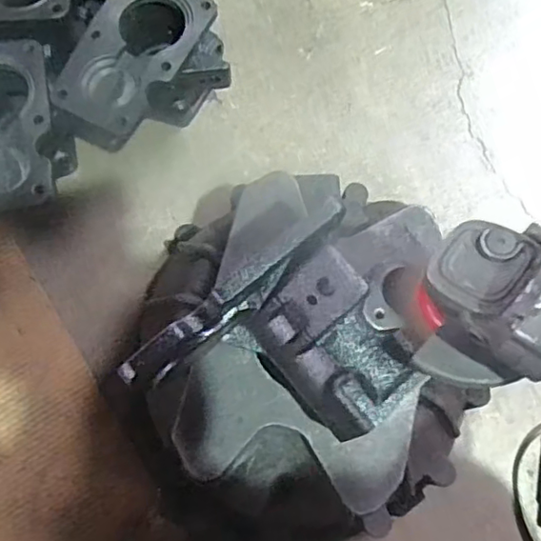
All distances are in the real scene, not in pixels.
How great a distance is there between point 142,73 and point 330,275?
1.216 feet

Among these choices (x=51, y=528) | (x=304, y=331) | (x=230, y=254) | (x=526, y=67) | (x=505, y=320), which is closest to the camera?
(x=505, y=320)

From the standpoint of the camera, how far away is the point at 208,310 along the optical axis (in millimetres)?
384

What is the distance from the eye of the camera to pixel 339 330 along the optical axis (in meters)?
0.39

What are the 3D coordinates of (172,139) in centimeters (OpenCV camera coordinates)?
(-11.9, -16.0, 72.0)

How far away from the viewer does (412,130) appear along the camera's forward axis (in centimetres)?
74.5

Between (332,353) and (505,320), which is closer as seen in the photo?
(505,320)

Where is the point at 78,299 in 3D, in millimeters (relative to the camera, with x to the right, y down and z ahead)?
(-218, 33, 666)

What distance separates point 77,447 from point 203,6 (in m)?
0.49

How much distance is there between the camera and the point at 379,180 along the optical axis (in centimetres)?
72.0

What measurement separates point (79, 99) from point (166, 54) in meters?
0.10

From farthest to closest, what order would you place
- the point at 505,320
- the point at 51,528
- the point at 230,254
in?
the point at 51,528, the point at 230,254, the point at 505,320

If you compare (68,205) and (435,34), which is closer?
(68,205)

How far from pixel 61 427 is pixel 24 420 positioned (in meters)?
0.04

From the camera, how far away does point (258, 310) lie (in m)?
0.40

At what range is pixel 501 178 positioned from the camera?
73.2 cm

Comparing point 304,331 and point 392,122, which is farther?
point 392,122

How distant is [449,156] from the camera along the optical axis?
738 millimetres

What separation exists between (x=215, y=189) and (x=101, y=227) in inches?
5.59

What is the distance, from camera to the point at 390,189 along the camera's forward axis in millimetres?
717

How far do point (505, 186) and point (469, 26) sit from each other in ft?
0.75

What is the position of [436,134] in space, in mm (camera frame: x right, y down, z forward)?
(207, -169, 745)

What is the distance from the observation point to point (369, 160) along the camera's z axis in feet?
2.39
